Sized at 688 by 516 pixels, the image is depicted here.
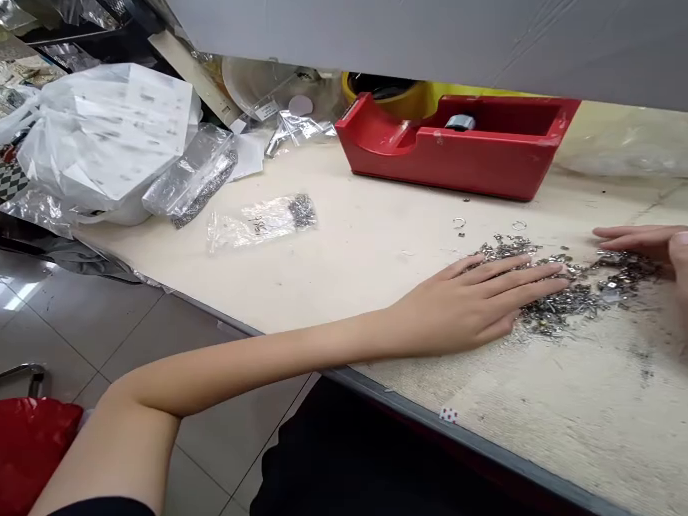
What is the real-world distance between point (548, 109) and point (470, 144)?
0.067m

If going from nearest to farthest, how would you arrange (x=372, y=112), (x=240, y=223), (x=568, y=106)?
(x=568, y=106), (x=372, y=112), (x=240, y=223)

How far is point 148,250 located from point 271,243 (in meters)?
0.204

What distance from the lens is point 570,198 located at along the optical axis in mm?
326

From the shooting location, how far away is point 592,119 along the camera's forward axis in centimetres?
32.2

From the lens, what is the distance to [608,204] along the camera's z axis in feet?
1.033

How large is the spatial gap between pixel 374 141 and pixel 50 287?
7.150 feet

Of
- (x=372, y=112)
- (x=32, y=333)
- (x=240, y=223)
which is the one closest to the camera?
(x=372, y=112)

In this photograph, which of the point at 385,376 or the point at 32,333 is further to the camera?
the point at 32,333

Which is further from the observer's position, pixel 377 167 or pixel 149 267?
pixel 149 267

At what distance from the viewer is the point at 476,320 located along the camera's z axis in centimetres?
26.9

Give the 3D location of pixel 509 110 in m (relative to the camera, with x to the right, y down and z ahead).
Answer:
(0.139, -0.168, 0.269)

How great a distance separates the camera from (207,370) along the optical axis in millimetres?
257

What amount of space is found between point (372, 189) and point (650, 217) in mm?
259

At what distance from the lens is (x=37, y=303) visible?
65.03 inches

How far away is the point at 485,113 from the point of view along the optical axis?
28.1cm

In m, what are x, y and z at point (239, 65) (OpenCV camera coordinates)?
(-0.146, -0.353, 0.400)

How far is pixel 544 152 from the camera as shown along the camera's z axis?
251 mm

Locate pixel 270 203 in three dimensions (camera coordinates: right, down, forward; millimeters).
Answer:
(-102, -100, 416)

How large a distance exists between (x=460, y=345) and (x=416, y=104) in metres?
0.356

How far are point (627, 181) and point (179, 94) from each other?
0.522 m

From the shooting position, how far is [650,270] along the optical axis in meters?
0.282

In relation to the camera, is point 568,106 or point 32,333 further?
point 32,333
